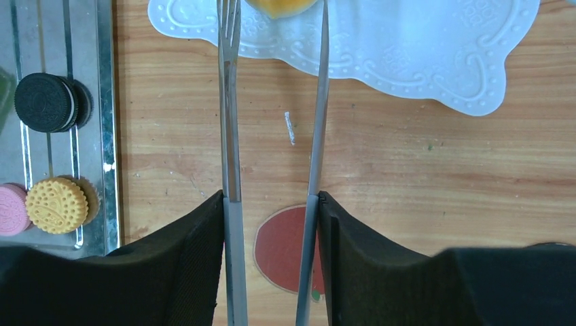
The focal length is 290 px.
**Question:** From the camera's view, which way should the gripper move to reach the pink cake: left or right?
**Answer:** Left

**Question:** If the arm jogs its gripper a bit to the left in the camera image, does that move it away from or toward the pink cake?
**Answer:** Toward

